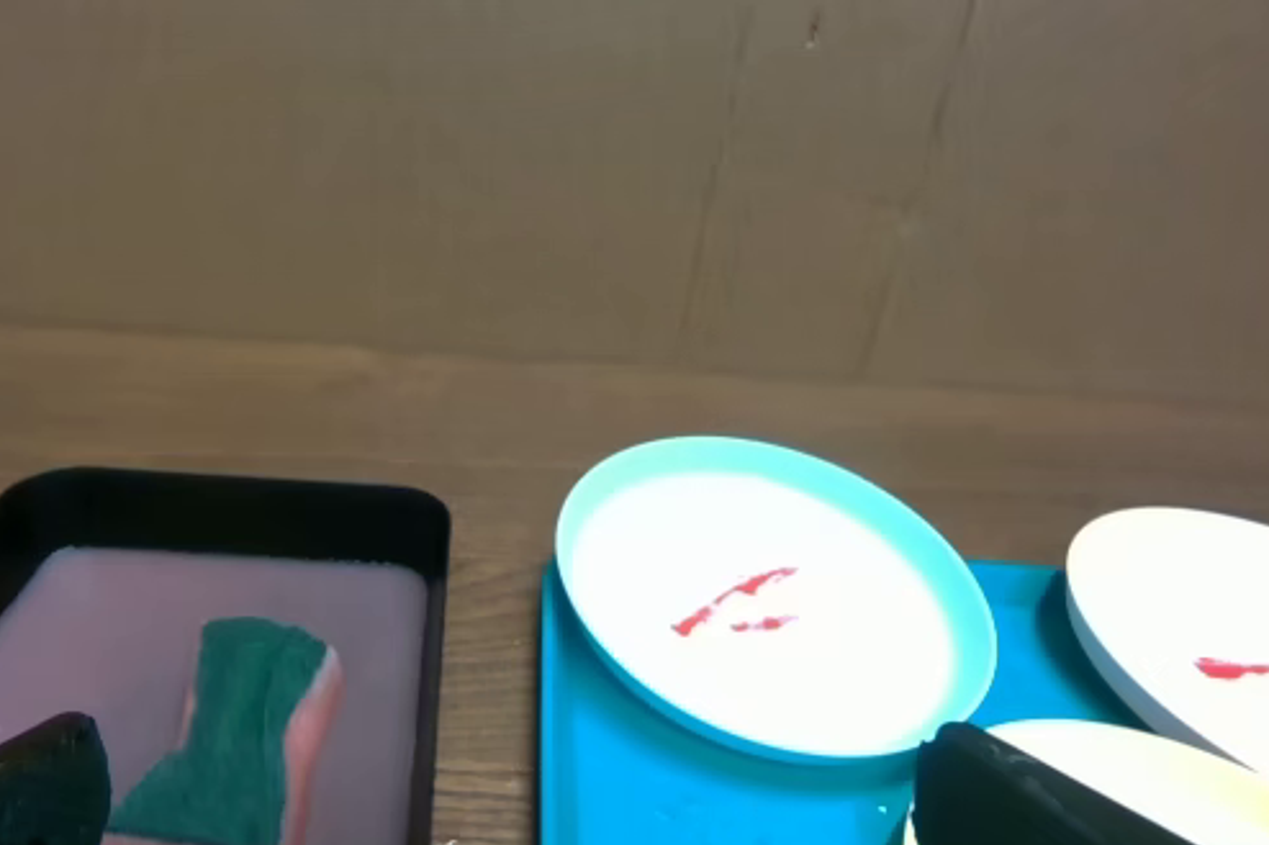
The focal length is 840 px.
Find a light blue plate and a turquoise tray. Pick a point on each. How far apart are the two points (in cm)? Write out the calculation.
Light blue plate: pixel (753, 512), depth ≈ 41.2 cm
Turquoise tray: pixel (697, 833), depth ≈ 27.3 cm
Difference across the image ≈ 11.3 cm
Depth difference = 41.2 - 27.3 = 13.9 cm
Total distance = √(difference across the image² + depth difference²) = √(11.3² + 13.9²) = 17.9 cm
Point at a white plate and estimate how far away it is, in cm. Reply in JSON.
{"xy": [1198, 586], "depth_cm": 38.8}
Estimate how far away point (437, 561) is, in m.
0.370
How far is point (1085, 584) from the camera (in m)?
0.365
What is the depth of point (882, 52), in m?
0.531
